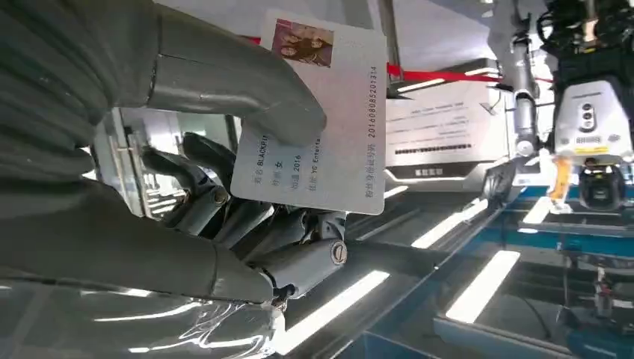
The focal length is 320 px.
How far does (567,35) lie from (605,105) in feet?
1.260

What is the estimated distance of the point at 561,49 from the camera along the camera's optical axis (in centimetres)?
153.1

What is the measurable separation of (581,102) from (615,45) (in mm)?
252

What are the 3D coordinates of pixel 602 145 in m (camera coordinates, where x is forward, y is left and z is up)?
(1.427, -1.273, 0.162)

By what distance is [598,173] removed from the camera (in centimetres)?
157.0

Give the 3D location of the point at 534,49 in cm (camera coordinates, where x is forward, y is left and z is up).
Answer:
(166.6, -112.8, 68.7)

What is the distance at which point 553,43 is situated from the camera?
155.1 cm

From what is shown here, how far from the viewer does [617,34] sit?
1374 mm

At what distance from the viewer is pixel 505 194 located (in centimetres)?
425.3

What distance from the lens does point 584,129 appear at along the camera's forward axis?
1.463 meters

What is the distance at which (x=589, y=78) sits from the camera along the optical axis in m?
1.452

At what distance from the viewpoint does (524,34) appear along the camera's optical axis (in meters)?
1.656

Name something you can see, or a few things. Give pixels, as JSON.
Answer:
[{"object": "card", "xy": [329, 127]}]
